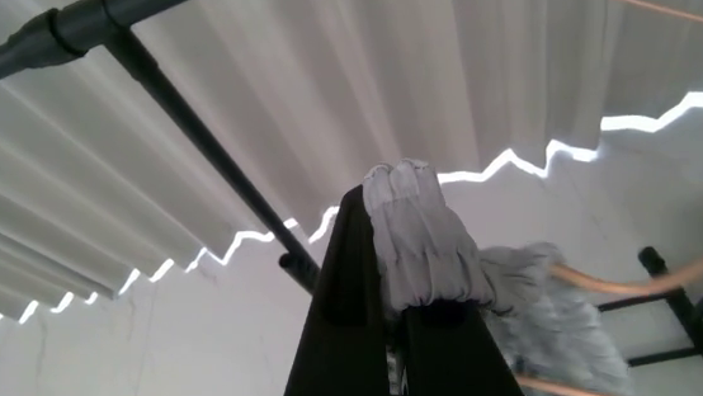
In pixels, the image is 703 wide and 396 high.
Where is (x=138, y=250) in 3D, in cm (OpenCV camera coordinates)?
(-81.6, 20.4, 155.4)

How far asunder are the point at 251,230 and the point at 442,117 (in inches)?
33.26

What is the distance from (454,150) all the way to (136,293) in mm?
1400

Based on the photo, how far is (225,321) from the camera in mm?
1469

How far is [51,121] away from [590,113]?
5.066ft

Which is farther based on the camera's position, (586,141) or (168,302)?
(168,302)

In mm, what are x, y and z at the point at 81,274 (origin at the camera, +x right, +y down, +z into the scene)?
(-1083, 310, 1610)

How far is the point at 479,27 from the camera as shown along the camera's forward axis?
103.6 cm

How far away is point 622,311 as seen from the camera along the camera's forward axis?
1083mm

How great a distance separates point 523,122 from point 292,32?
29.90 inches

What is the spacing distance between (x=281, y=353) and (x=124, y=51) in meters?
1.18

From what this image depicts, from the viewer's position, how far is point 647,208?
121.9 cm

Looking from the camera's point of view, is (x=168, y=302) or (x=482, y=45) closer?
(x=482, y=45)

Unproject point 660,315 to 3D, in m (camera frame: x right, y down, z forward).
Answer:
(0.795, 0.302, 1.049)

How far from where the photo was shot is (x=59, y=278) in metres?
1.60

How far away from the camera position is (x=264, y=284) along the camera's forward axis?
59.08 inches

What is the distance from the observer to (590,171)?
52.86 inches

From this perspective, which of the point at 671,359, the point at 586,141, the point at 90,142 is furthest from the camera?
the point at 586,141

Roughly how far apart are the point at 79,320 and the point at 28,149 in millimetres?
908

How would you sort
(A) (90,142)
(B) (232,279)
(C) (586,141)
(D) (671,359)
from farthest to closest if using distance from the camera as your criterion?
(B) (232,279), (C) (586,141), (A) (90,142), (D) (671,359)

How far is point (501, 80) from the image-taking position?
3.863 feet

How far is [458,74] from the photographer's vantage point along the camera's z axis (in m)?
1.13

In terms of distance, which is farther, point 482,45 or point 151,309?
point 151,309
